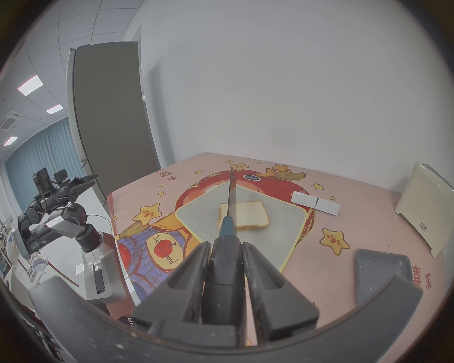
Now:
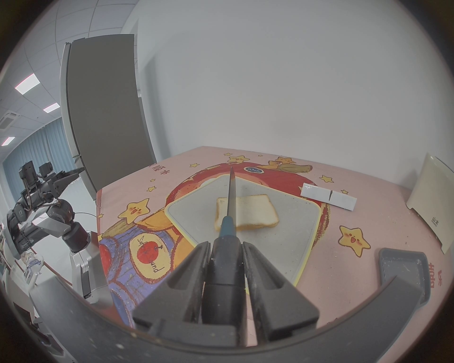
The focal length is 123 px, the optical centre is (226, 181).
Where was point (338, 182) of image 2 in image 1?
[327, 189]
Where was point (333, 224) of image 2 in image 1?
[316, 227]
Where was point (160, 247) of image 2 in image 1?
[174, 244]
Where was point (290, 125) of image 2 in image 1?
[286, 135]
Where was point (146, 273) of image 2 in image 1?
[163, 265]
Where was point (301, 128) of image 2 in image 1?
[297, 138]
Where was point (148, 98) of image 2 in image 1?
[152, 104]
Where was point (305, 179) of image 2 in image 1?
[297, 186]
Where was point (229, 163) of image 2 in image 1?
[230, 171]
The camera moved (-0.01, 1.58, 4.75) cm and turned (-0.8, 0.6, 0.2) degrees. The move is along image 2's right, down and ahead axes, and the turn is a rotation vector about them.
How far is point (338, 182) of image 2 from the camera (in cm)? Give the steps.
Same point in image 1: (327, 189)
Lens distortion: too large to triangulate
Depth ≈ 26.5 cm
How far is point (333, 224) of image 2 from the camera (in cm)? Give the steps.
Same point in image 1: (316, 227)
Lens distortion: too large to triangulate
Depth ≈ 16.2 cm
